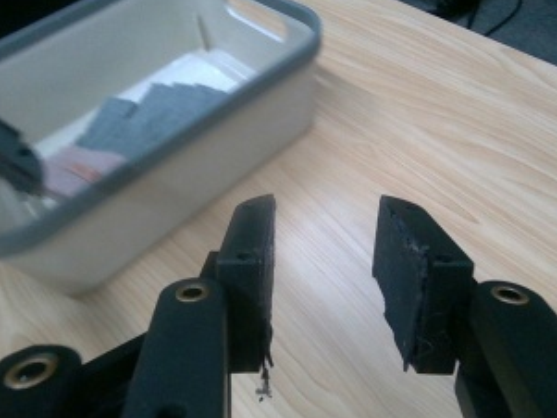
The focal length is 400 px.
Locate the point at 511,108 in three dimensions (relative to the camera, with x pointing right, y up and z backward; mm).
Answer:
(198, 85, -336)

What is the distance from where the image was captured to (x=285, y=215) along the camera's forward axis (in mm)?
300

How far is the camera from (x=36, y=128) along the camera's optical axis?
0.363m

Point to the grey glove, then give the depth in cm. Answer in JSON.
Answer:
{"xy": [145, 110], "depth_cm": 34.5}

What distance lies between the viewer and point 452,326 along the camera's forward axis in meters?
0.075

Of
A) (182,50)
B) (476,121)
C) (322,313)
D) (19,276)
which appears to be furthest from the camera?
(182,50)

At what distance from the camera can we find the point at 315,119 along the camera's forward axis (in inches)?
13.92

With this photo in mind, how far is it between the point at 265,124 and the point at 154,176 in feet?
0.296

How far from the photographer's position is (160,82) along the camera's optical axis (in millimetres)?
402

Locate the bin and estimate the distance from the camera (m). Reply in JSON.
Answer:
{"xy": [173, 137], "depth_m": 0.236}

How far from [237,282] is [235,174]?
0.788 feet

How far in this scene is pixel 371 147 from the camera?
32.9cm

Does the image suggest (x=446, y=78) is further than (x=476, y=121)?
Yes

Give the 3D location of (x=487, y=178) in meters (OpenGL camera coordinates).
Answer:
(0.157, 0.023, -0.298)

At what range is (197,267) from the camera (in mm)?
284

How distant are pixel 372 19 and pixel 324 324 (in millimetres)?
338

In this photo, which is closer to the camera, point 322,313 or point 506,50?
point 322,313

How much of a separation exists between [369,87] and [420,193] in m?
0.125

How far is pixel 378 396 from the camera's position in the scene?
0.223 m
